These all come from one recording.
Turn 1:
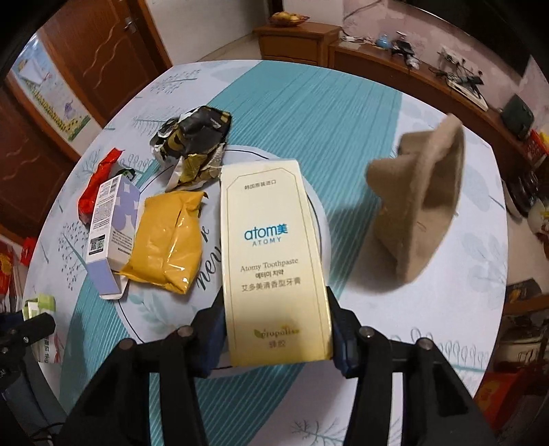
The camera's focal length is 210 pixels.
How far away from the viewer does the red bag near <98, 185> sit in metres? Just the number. 0.157
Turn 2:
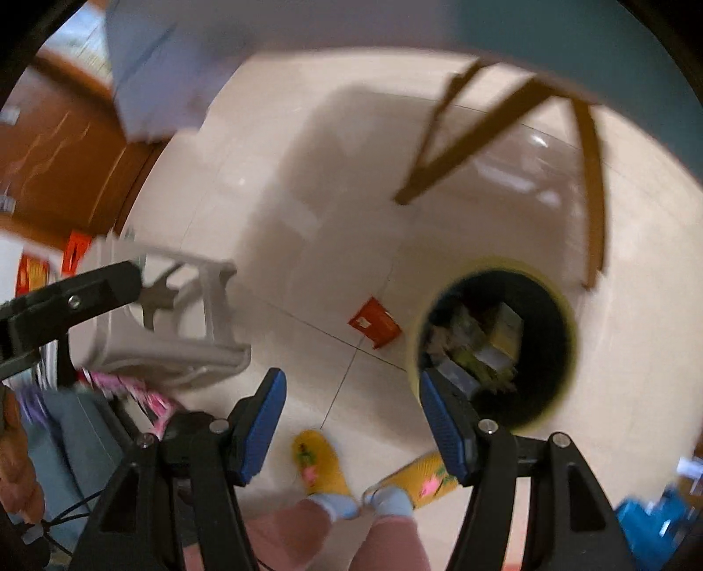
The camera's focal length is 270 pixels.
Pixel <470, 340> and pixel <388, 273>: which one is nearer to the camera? pixel <470, 340>
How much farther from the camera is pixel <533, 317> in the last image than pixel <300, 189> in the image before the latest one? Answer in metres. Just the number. 0.245
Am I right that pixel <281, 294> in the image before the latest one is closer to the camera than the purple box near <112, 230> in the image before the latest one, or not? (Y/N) Y
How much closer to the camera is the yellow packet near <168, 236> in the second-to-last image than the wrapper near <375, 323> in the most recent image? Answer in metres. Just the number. 0.447
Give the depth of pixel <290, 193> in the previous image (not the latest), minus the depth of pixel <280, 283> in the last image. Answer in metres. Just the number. -0.569
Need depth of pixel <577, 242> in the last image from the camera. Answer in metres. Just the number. 0.472
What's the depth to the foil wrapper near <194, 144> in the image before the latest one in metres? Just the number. 0.136
